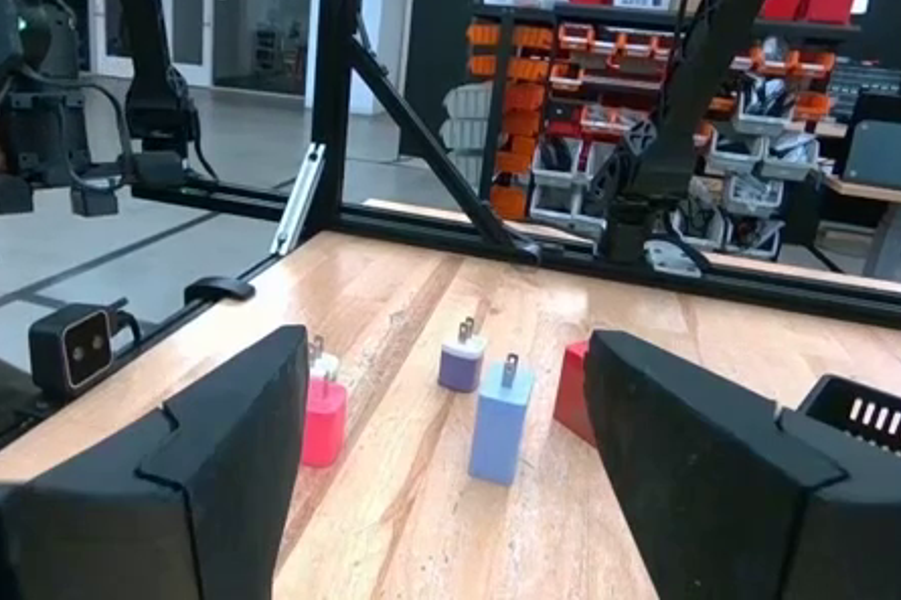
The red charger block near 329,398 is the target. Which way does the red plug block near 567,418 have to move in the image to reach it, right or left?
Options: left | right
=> left
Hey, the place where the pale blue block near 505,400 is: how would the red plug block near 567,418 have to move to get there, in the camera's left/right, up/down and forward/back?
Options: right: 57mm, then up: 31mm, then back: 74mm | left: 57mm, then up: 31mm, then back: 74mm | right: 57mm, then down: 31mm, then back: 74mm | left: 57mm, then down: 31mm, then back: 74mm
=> left: 57mm, then up: 31mm, then back: 74mm
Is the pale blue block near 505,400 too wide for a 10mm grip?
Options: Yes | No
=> Yes
